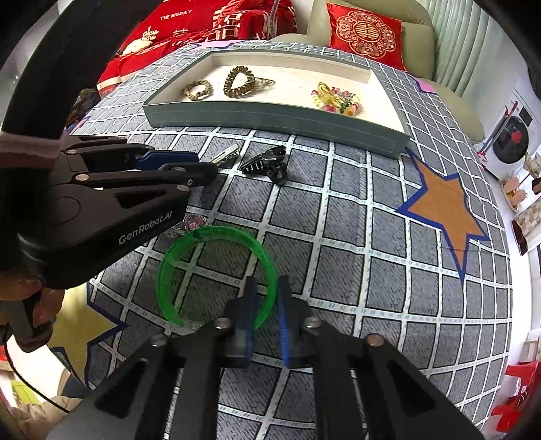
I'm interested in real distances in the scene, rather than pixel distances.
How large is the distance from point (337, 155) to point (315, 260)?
0.338 feet

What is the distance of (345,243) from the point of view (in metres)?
0.139

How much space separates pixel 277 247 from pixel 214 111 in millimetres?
145

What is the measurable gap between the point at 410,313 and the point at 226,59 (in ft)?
1.430

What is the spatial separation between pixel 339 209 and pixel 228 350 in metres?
0.125

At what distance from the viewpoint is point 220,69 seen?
0.275 meters

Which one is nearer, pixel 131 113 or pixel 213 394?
pixel 213 394

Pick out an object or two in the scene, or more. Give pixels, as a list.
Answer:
- green bangle (216, 271)

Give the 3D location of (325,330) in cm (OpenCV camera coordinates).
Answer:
(2.4, 3.9, 7.4)

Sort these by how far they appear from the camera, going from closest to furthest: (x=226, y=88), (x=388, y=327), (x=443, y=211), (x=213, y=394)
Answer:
1. (x=213, y=394)
2. (x=388, y=327)
3. (x=443, y=211)
4. (x=226, y=88)

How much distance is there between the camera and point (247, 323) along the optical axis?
0.083m

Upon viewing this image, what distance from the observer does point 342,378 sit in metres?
0.049

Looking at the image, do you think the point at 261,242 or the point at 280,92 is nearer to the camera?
the point at 261,242

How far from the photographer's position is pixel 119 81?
39.3 cm

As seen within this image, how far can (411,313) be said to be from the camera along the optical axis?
0.379ft

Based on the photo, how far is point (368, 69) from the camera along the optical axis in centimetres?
23.6

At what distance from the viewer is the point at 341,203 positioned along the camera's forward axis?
0.153m

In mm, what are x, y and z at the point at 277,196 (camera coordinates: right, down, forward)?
(10, -26, 157)
